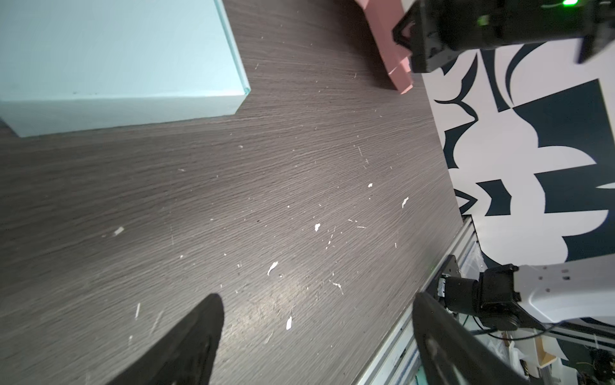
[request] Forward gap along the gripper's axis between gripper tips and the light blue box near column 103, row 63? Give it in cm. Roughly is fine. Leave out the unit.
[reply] 10
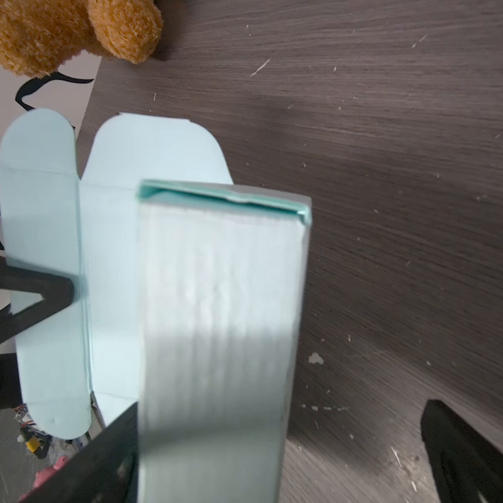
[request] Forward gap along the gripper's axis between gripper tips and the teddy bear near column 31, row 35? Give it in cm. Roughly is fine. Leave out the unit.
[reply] 32
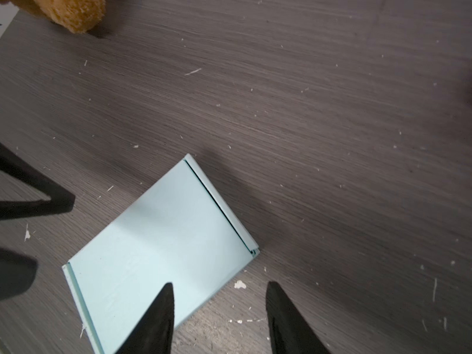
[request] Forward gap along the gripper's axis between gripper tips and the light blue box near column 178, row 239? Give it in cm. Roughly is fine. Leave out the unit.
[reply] 7
